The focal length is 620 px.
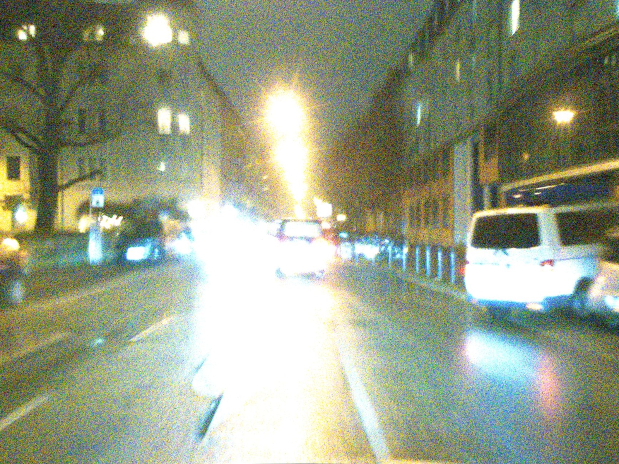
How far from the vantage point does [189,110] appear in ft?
167

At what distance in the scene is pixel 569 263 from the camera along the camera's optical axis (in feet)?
33.4

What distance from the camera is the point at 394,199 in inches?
1802

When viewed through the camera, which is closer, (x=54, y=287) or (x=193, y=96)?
(x=54, y=287)

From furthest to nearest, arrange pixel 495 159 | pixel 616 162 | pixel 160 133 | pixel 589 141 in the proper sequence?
pixel 160 133 → pixel 495 159 → pixel 589 141 → pixel 616 162

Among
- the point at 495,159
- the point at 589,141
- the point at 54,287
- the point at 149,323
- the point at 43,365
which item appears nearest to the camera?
the point at 43,365

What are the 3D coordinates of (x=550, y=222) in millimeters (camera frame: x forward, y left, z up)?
(10167, -3907, 145)

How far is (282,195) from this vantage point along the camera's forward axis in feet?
119

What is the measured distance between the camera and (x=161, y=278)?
1993 cm

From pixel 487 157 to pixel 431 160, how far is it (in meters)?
14.7

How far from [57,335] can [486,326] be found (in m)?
6.93

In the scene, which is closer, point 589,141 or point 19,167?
point 589,141

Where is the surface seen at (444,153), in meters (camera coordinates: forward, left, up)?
(47.14, -10.14, 5.64)

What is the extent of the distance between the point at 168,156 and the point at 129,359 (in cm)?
4437

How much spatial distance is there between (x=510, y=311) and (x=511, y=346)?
0.57 m

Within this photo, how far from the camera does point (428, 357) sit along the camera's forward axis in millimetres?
7784

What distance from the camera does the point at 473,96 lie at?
39.3 metres

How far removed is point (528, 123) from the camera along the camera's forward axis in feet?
87.6

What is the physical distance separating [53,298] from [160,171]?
1472 inches

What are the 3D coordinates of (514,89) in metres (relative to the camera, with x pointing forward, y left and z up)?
(27.77, -9.08, 6.05)

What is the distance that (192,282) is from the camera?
18.5 meters

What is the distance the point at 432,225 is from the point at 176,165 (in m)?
21.4

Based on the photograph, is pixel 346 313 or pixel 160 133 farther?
pixel 160 133
